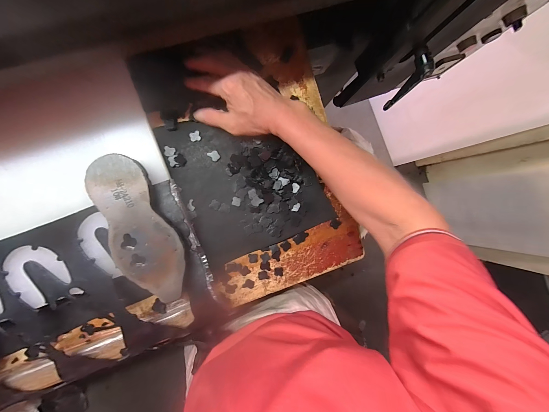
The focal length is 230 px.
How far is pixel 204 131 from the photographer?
36.0 cm

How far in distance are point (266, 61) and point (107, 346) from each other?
1.627 ft

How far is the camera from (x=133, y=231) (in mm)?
304

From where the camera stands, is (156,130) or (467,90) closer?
(156,130)

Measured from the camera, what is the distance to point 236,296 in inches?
15.01

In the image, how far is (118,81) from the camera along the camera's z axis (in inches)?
12.62

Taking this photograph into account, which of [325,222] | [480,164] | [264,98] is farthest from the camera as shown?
[480,164]

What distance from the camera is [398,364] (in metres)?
0.227

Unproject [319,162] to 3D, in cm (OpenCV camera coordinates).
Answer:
(6.1, -5.9, 31.5)

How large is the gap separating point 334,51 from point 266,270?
45.4 centimetres

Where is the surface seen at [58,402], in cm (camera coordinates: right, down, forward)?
(-100.9, 91.9, 107.9)

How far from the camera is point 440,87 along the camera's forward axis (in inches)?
41.70

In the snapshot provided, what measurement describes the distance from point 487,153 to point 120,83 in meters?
1.406

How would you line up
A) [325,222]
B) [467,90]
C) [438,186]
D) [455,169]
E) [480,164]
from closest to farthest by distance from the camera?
[325,222], [467,90], [480,164], [455,169], [438,186]

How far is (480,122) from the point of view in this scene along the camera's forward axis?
1.012 m

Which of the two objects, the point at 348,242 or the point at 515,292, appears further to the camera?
the point at 515,292

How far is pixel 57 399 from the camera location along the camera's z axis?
3.520ft

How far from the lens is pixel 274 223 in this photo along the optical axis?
0.375 meters

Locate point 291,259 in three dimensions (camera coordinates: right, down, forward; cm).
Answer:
(2.8, 9.2, 39.3)

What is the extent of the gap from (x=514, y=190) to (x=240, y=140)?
1321 mm

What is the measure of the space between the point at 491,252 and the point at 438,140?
68.2cm

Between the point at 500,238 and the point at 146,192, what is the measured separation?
5.273 feet

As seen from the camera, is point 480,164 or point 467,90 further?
point 480,164
